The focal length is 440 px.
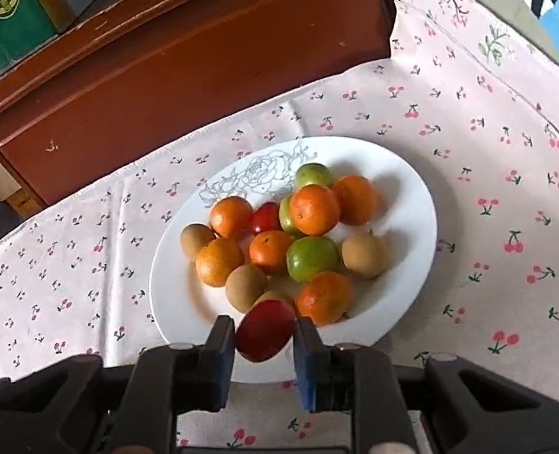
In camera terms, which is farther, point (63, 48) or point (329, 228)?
point (63, 48)

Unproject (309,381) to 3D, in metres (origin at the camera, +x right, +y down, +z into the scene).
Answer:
(0.007, 0.036, 0.098)

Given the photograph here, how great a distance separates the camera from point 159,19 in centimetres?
35.2

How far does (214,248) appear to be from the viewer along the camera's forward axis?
0.288m

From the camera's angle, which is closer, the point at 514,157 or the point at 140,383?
the point at 140,383

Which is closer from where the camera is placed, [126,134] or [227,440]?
[227,440]

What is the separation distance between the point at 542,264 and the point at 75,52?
1.311 ft

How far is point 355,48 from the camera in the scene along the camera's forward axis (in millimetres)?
411

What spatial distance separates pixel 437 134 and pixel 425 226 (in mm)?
104

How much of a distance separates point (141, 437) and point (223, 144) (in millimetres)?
379

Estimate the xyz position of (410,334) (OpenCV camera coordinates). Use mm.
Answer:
(74, 61, 237)

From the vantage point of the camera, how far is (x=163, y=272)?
0.320m

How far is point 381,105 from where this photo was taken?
1.237 ft

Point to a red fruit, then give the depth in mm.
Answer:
(266, 330), 139 mm

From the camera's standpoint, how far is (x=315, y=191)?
26.9cm

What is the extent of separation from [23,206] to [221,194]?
44.2 centimetres

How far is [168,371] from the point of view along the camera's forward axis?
0.084m

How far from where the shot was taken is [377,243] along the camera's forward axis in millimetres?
255
